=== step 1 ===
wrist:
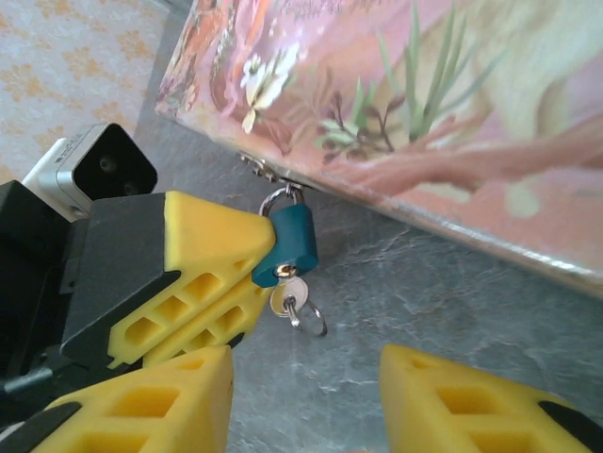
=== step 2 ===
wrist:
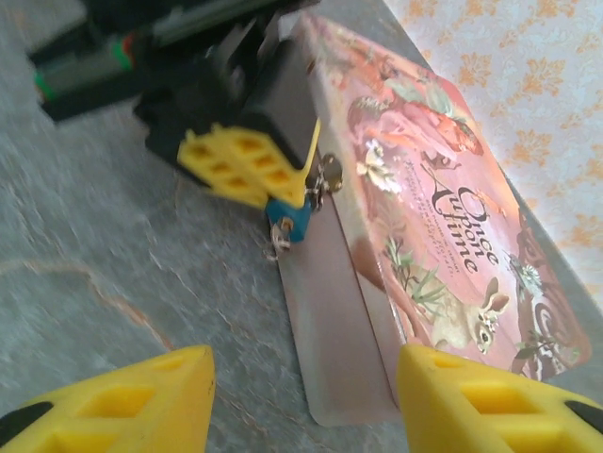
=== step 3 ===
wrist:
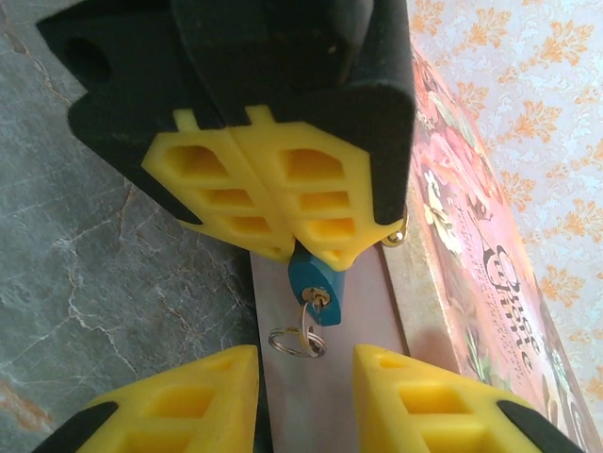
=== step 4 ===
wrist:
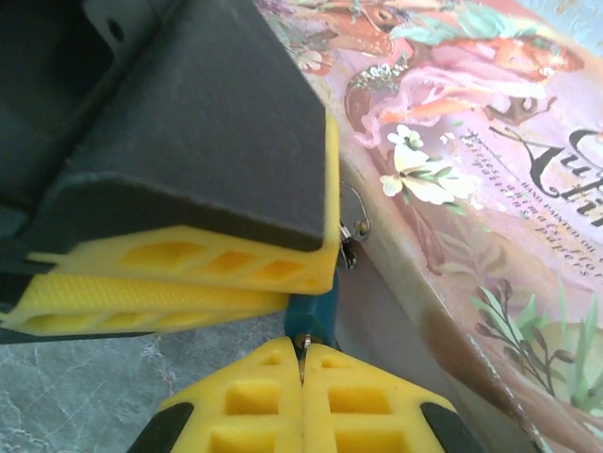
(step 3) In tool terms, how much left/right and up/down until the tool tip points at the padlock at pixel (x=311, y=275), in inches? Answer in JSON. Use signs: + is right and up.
{"right_in": 0.0, "up_in": 0.7}
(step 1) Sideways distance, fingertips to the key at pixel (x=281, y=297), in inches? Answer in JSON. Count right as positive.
{"right_in": -0.3}
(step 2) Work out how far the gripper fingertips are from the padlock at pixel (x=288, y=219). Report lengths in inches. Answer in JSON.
{"result_in": 3.4}
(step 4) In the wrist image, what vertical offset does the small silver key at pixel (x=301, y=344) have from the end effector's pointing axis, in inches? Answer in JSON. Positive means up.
{"up_in": 0.2}
